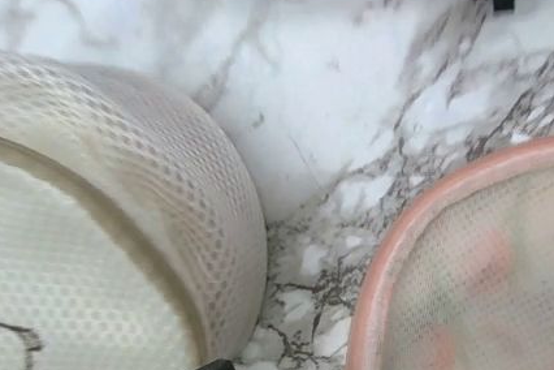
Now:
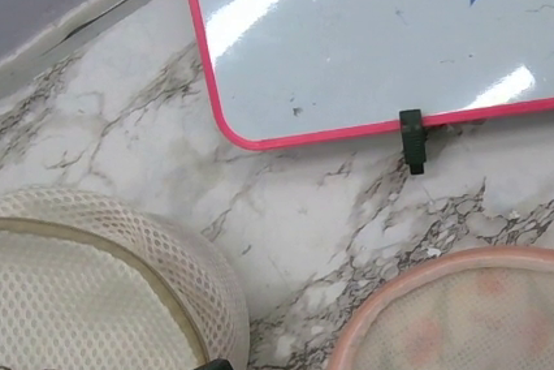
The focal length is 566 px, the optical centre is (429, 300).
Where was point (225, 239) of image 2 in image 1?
[229, 103]
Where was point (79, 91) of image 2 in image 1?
out of view
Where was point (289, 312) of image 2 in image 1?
[317, 214]
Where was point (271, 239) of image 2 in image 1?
[290, 106]
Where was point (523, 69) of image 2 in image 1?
out of view
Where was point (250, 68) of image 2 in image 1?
out of view
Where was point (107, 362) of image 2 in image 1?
[62, 315]
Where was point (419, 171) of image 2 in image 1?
[507, 6]
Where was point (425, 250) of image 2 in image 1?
[509, 136]
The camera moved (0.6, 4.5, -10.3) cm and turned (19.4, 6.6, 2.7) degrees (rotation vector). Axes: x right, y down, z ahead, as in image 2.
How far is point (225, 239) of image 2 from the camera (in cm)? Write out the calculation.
In image 1: (229, 103)
Lens distortion: small
Corrected for the turn = (229, 103) rotated by (-19.4, -6.6, -2.7) degrees = (161, 309)
Parallax in y = 309 - 239 = 70 px
Pixels from centre = 309 - 300 = 9 px
Depth = (focal length × move down - pixels from centre × move ahead) / parallax = (566 × 4.5 - 9 × (-10.3)) / 70 = (2547 - (-92.7)) / 70 = 2639.7 / 70 = 37.7 cm
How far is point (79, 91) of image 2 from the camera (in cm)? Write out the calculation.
In image 1: out of view, so can't triangulate
Depth ≈ 42.9 cm
